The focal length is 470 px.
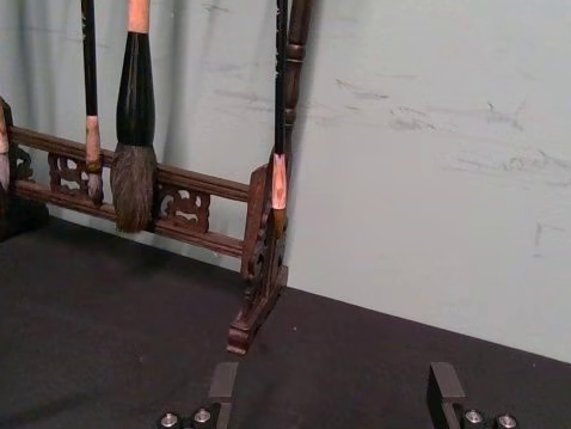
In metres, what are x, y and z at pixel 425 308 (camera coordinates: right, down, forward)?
(0.116, 0.078, 0.379)

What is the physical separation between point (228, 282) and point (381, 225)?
14.3 centimetres

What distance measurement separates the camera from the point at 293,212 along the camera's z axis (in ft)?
1.285

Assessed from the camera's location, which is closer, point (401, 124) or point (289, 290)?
point (401, 124)

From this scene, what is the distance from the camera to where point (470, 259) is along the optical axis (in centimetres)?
35.3

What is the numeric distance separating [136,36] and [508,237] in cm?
29.0

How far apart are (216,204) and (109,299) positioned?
115mm

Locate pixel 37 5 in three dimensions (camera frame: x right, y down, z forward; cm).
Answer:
(-20.9, -17.7, 41.2)

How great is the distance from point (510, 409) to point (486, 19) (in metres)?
0.258

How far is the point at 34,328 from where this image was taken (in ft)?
1.101

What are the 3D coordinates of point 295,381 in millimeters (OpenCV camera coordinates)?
(7, 113, 313)

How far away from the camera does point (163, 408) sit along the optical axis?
283mm

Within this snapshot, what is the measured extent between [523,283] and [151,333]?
279 mm

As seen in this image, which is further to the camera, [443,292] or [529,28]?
[443,292]

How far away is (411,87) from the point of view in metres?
0.327

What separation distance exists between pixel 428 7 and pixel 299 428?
0.916 feet

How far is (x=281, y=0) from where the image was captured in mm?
275

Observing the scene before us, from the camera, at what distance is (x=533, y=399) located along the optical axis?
0.315 m

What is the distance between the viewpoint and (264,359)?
0.330m

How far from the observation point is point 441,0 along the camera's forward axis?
0.302 metres

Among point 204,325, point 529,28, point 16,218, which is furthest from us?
point 16,218

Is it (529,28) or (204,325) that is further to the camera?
(204,325)

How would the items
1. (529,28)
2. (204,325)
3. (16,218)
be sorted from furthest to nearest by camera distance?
1. (16,218)
2. (204,325)
3. (529,28)
